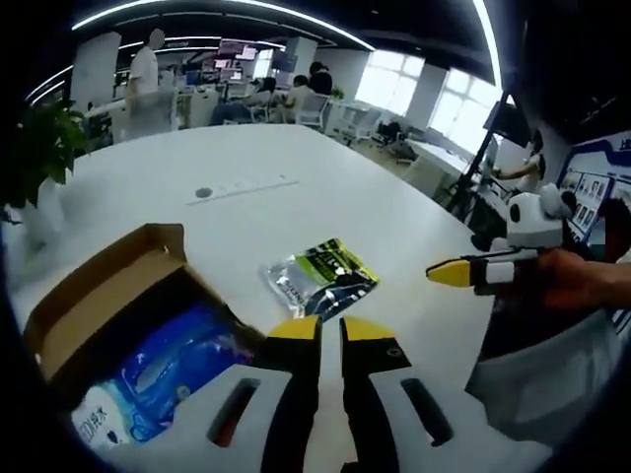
If you measured straight from the spot at (247, 160) to the spot at (357, 219) with a ruler, what would you get? [inches] A rough figure will do.

14 in.

Is the spot at (247, 160) set back farther from the camera than the spot at (242, 230)?

Yep.

Is the spot at (357, 219) more remote from the camera than the spot at (375, 263)?

Yep.

Of the spot at (278, 105) and the spot at (379, 331), which one is farther from the camera?

The spot at (278, 105).

If I'm looking through this camera, how far away is the spot at (254, 106)? [inches] A rough figure will do.

101 in.

